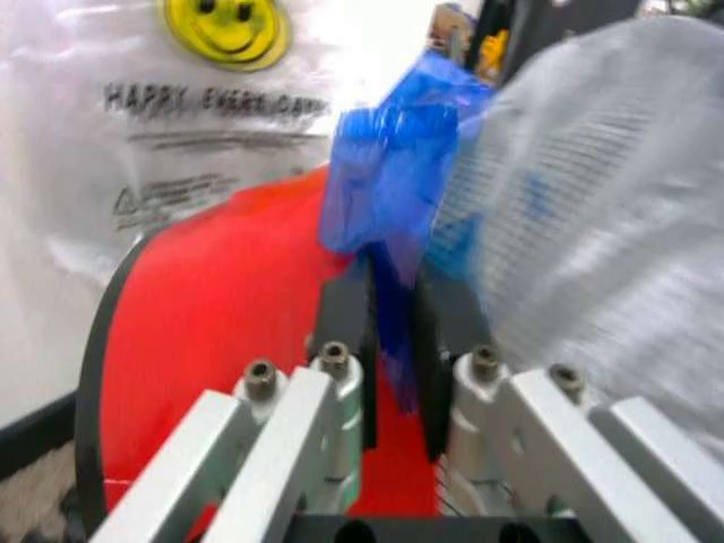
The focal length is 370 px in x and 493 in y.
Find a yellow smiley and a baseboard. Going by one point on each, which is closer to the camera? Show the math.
Yellow smiley: at (242, 34), depth ≈ 34.7 cm
Baseboard: at (43, 430), depth ≈ 39.9 cm
Comparison: 34.7 < 39.9
Closer: yellow smiley
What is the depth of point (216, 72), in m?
0.342
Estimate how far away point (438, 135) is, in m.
0.122
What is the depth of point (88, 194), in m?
0.281
